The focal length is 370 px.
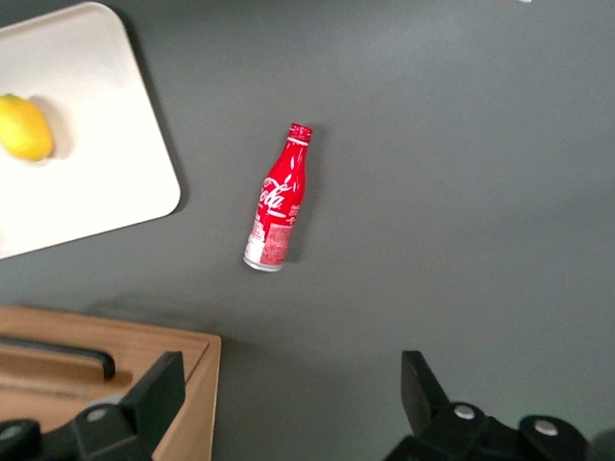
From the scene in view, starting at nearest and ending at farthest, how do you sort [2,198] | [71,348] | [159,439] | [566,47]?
[159,439], [71,348], [566,47], [2,198]

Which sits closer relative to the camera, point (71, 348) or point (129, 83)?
point (71, 348)

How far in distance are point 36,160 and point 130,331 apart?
9.97 inches

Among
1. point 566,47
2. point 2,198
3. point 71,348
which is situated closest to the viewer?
point 71,348

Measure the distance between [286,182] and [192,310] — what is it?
244 millimetres

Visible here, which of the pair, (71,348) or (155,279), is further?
(155,279)

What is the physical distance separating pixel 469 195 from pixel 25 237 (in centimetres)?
61.4

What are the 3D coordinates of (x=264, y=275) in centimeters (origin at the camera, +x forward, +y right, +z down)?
(52.3, -6.6, 6.2)

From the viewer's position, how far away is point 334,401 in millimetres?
571

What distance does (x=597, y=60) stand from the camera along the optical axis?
17.75 inches

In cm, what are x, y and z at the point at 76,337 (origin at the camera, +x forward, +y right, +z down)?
(47.8, -30.7, 13.9)

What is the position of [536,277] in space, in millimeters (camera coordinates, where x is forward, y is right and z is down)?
(519, 317, 65)

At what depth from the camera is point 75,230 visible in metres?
0.510

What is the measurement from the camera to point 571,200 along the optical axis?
1.615ft

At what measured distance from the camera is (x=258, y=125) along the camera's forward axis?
47.5 cm

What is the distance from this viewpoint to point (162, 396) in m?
0.121

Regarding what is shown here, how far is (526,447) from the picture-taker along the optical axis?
0.087 meters

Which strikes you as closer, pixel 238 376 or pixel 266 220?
pixel 266 220

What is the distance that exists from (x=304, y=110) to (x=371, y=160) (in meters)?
0.108

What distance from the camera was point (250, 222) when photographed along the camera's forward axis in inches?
19.88

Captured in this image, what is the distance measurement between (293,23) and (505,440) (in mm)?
472

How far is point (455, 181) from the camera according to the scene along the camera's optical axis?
489mm

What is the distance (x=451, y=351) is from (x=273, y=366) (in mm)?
266
